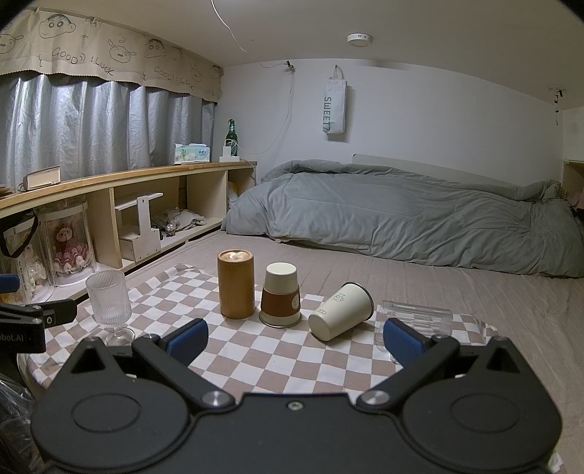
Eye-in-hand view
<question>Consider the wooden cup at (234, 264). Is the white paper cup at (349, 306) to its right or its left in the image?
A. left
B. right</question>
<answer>B</answer>
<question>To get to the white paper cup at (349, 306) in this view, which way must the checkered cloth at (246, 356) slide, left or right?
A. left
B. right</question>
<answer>B</answer>
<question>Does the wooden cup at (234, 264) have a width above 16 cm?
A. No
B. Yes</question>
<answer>A</answer>
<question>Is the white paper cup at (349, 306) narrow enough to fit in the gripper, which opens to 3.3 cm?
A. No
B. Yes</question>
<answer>A</answer>
